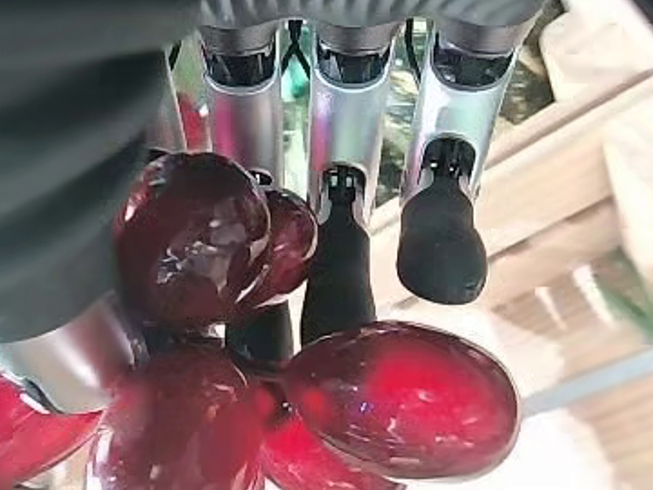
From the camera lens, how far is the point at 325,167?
14.0cm

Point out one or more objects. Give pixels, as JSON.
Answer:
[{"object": "grapes", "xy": [387, 398]}]

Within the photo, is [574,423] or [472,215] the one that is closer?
[472,215]

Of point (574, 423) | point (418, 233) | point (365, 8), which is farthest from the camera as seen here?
point (574, 423)

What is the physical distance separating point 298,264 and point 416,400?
4.3cm

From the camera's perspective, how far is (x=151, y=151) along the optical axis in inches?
3.59

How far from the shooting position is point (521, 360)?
0.327 meters

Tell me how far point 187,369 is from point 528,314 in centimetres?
28.5

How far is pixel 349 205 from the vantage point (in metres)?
0.136

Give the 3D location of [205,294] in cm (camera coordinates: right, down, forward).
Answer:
(-1.9, 0.8, 9.0)

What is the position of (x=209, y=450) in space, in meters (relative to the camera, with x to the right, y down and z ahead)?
(-0.018, 0.030, 0.081)

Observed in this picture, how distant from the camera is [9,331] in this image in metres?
0.063

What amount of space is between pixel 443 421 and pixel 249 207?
0.045m

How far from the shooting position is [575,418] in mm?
302

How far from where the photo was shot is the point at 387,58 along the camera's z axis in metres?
0.126

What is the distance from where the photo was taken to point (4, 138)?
0.158ft

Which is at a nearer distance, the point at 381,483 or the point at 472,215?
the point at 381,483
